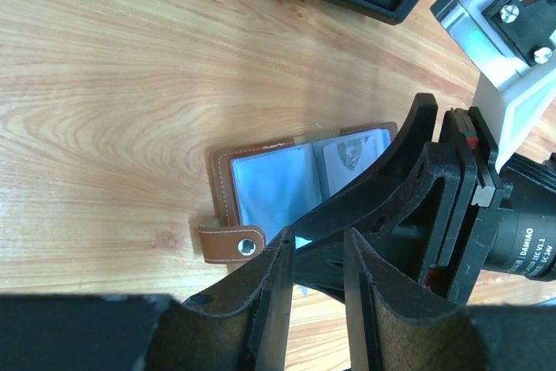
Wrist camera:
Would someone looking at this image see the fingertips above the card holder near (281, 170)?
No.
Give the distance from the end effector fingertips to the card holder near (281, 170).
The fingertips are 8.0 centimetres from the card holder near (281, 170).
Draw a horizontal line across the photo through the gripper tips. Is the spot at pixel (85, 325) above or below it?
The spot at pixel (85, 325) appears below the gripper tips in the photo.
